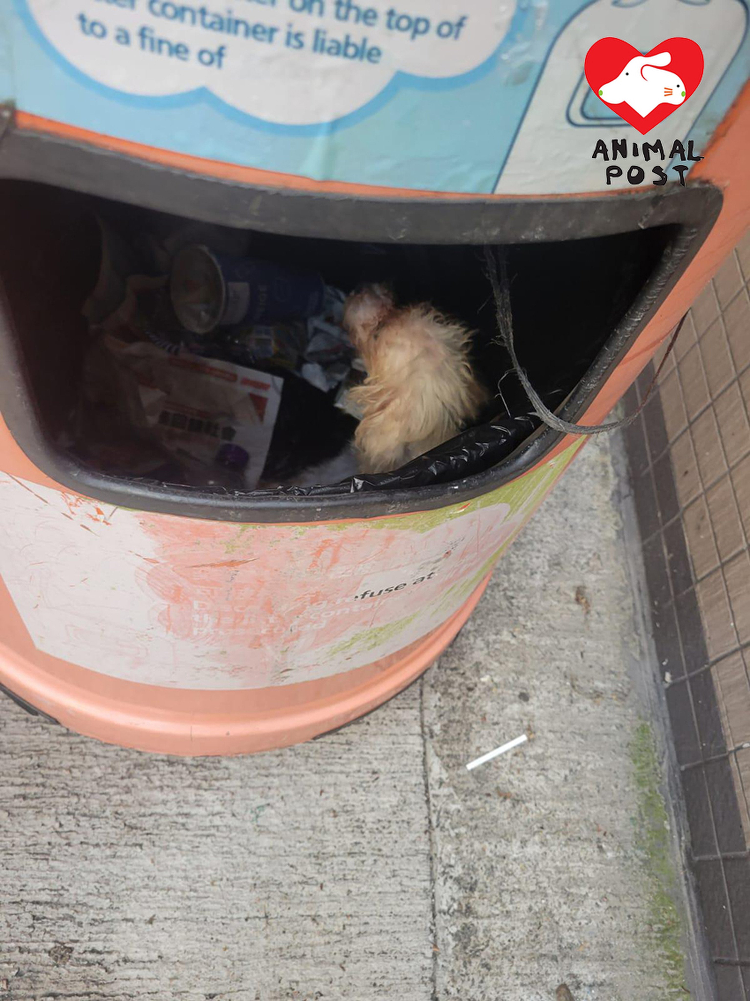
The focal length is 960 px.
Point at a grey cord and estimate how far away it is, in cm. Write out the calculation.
Position in the image: (509, 344)
Edges: (485, 248), (621, 426)
Apparent size = sqrt((621 - 485)^2 + (426 - 248)^2) = 224 px
Real size: about 17.0 cm
Depth = focal length * real size / apparent size = 960 * 17.0 / 224 = 72.9 cm
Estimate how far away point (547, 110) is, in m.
0.51
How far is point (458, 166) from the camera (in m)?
0.53
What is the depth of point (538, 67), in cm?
50.0
